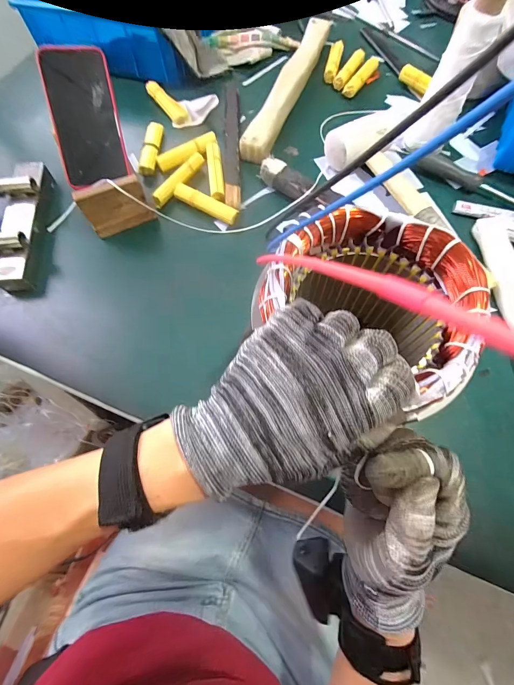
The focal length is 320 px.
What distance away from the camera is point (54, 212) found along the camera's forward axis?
46.0 cm

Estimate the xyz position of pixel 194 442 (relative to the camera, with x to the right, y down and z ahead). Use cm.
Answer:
(-3.5, 5.6, 17.6)

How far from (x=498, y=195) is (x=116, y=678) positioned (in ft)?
2.186

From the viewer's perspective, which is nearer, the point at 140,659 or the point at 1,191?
the point at 140,659

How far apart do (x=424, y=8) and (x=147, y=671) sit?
3.491ft

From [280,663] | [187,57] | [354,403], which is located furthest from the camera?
[187,57]

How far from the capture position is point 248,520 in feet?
1.505

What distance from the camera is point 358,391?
0.508 feet

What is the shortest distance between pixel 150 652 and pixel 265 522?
0.207 metres

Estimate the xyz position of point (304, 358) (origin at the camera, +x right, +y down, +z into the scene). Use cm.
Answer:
(2.4, 0.8, 16.3)

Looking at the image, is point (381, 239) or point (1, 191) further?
point (1, 191)

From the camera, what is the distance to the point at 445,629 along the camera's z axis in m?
0.840

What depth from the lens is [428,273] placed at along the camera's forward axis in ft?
0.756

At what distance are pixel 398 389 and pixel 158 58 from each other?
65.5 centimetres

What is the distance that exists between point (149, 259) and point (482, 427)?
52.5cm

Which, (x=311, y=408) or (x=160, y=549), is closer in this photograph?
(x=311, y=408)

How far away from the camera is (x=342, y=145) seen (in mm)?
423

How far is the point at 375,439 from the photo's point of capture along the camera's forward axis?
0.559 ft

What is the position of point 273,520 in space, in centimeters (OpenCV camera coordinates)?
(2.4, 26.2, 46.6)

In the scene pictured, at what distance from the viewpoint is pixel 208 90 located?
0.550m

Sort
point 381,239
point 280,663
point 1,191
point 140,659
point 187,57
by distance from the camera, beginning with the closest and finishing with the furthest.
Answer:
1. point 381,239
2. point 140,659
3. point 280,663
4. point 1,191
5. point 187,57

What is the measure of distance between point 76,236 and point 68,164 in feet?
0.316

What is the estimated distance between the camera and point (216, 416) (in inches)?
7.03
